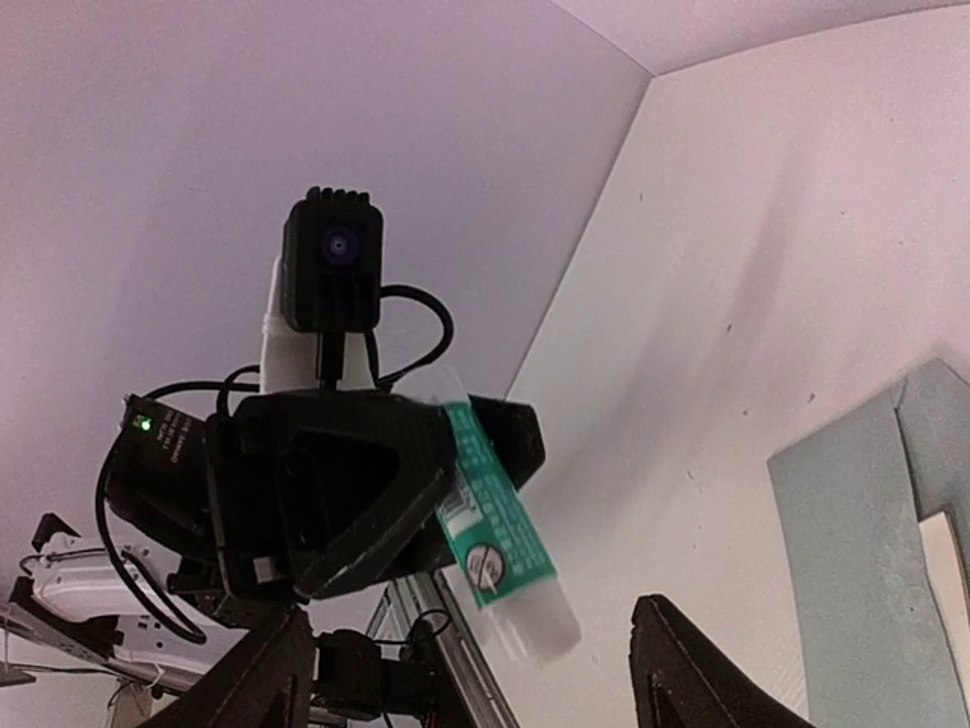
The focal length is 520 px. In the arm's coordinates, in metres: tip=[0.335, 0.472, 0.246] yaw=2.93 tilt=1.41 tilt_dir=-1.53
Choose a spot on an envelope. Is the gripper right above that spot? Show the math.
Envelope: at (857, 531)
Going straight down, the gripper lands at: (520, 638)
Offset right in the image ≈ 0.013 m
Offset up in the image ≈ 0.065 m
Image right, in the arm's axes = (cos(yaw), sin(yaw)) = (cos(2.93), sin(2.93)) = (-0.978, 0.210)
Image up, in the arm's axes = (-sin(yaw), cos(yaw)) = (-0.210, -0.978)
Move = offset right * image right + offset up * image up = 0.013 * (-0.978, 0.210) + 0.065 * (-0.210, -0.978) = (-0.026, -0.061) m
New position = tip + move = (0.335, 0.472) + (-0.026, -0.061) = (0.309, 0.411) m
Length of the move = sqrt((-0.026)^2 + (-0.061)^2) = 0.066 m
Lined up (within 0.02 m)? 0.066 >= 0.02, so no
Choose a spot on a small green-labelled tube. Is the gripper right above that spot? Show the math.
Small green-labelled tube: at (497, 524)
Going straight down, the gripper lands at: (520, 638)
Offset right in the image ≈ 0.005 m (as if seen from straight overhead; perspective puts the point's pixel left of the landing spot)
Offset up in the image ≈ 0.024 m
Image right, in the arm's axes = (cos(yaw), sin(yaw)) = (cos(2.93), sin(2.93)) = (-0.978, 0.210)
Image up, in the arm's axes = (-sin(yaw), cos(yaw)) = (-0.210, -0.978)
Move = offset right * image right + offset up * image up = 0.005 * (-0.978, 0.210) + 0.024 * (-0.210, -0.978) = (-0.010, -0.022) m
New position = tip + move = (0.335, 0.472) + (-0.010, -0.022) = (0.325, 0.450) m
Length of the move = sqrt((-0.010)^2 + (-0.022)^2) = 0.024 m
Lined up (within 0.02 m)? 0.024 >= 0.02, so no
